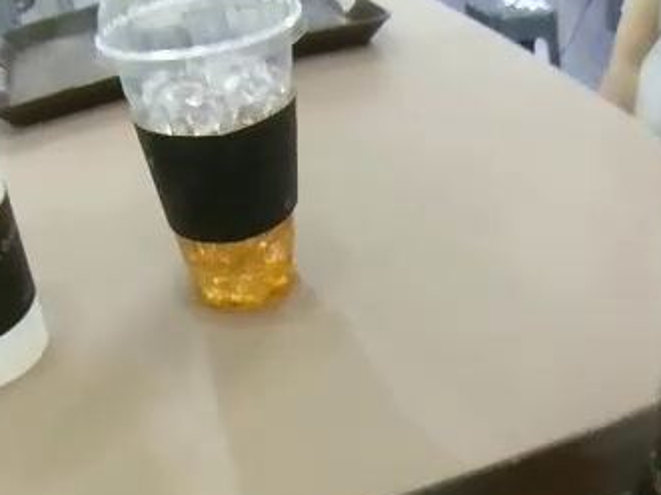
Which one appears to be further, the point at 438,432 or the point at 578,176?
the point at 578,176

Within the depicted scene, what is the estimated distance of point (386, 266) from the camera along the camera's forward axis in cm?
39.5

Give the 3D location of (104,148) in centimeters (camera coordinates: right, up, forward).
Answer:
(-17.4, 8.0, 54.5)

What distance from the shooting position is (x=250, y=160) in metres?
0.316

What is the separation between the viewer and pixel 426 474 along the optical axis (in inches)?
10.99

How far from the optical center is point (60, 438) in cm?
30.6

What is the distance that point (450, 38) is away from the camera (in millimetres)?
687

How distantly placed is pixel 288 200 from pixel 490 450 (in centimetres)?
15.0

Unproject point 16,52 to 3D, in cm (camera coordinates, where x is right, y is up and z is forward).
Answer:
(-36.2, 24.0, 78.1)

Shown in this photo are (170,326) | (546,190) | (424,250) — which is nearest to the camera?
(170,326)

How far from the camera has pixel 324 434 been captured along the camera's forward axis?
300 millimetres

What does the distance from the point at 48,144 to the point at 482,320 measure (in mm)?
394

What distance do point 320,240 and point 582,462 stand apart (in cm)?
21.1

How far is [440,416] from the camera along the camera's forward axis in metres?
0.304

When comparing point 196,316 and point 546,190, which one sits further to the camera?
point 546,190

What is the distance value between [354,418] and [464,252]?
0.134 metres

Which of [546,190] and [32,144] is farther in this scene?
[32,144]

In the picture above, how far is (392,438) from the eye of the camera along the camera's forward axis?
296 mm

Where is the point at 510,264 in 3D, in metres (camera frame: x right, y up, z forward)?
(0.098, -0.008, 0.389)

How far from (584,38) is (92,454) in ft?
11.493

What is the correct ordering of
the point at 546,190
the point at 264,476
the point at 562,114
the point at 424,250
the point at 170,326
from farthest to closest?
the point at 562,114 → the point at 546,190 → the point at 424,250 → the point at 170,326 → the point at 264,476

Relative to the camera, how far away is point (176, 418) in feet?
1.025

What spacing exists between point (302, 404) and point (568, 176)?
254 millimetres
